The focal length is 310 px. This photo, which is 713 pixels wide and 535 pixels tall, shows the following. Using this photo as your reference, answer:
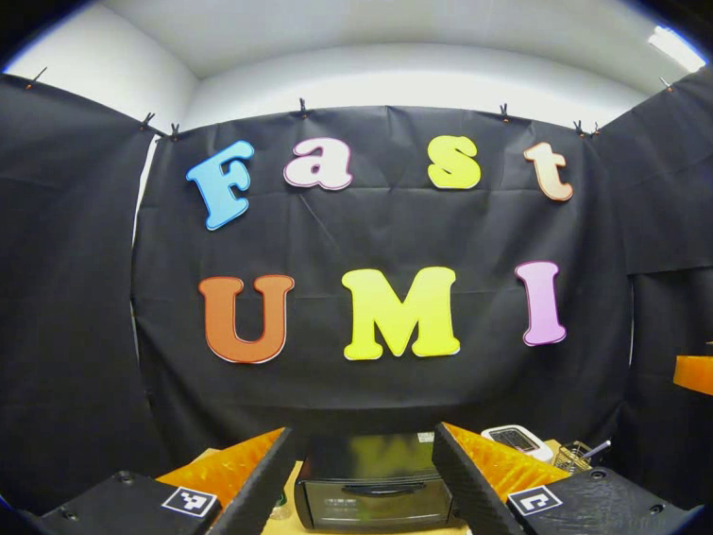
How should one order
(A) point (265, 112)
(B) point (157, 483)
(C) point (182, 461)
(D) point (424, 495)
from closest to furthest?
(B) point (157, 483)
(D) point (424, 495)
(C) point (182, 461)
(A) point (265, 112)

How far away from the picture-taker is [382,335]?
2.756ft

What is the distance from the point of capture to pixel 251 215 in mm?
905

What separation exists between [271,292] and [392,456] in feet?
1.98

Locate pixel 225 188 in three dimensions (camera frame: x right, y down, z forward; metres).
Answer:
(-0.439, -0.312, 0.919)

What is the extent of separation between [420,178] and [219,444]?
47.27 inches

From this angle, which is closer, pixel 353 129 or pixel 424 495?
pixel 424 495

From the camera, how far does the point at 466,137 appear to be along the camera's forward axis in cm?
97.3

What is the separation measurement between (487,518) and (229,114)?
1387mm

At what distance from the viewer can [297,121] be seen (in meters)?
0.98

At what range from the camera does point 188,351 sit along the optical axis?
810mm

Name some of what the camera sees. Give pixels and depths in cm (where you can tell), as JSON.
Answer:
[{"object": "white toaster", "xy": [517, 440], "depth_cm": 48.3}, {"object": "electric oven", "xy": [375, 493], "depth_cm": 33.8}, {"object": "wire holder", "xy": [575, 454]}]

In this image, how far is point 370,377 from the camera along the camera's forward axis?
2.642 feet

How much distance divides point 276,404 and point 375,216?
70.3 centimetres

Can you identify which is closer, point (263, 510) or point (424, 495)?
point (263, 510)

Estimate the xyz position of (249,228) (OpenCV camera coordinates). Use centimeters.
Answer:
(-33.2, -14.6, 89.8)

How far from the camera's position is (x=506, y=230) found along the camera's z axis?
2.915 feet

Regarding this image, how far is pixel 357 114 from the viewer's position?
981mm
